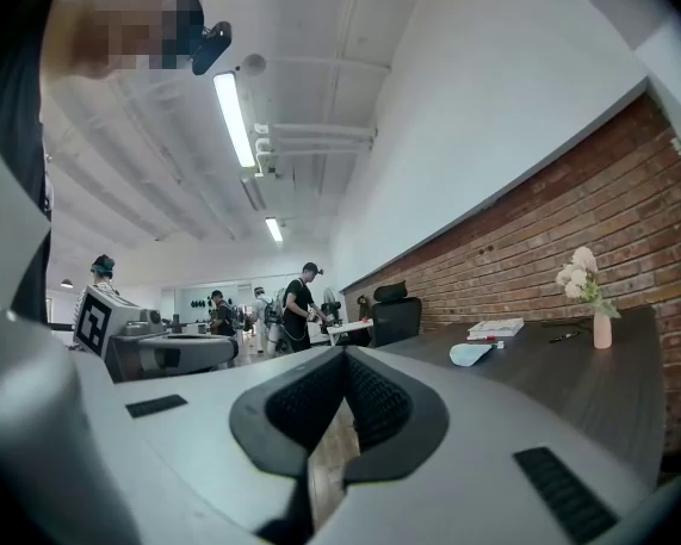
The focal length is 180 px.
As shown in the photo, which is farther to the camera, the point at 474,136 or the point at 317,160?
the point at 317,160

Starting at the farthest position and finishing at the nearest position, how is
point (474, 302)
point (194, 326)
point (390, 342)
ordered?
1. point (194, 326)
2. point (390, 342)
3. point (474, 302)

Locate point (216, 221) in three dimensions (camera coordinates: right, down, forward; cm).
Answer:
(-315.2, -124.4, 394.8)

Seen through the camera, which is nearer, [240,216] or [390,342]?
[390,342]

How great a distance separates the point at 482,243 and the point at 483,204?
10.16 inches

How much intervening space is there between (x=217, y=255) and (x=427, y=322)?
583.6 centimetres

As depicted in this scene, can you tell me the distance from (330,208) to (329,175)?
1093mm

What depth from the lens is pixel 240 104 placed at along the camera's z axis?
3.866 feet

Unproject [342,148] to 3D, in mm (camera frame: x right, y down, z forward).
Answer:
(19, -1475, 1858)

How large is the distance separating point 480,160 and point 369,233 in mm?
1760

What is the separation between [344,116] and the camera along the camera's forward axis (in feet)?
5.682

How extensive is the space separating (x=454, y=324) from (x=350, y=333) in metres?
2.013

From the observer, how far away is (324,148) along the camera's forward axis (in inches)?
71.85

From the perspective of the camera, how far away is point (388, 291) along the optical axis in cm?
159.3

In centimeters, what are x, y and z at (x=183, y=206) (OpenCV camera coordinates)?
(-367.9, -144.2, 325.9)

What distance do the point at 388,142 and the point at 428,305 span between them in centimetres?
165.0

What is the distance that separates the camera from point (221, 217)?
379.2cm

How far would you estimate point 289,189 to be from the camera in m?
2.551

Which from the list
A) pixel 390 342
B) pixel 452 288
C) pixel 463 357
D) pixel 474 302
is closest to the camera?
pixel 463 357

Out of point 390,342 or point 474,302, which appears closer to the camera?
point 474,302

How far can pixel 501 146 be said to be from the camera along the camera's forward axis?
0.533m

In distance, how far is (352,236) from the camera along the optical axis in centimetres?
328.6

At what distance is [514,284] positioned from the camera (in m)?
0.735
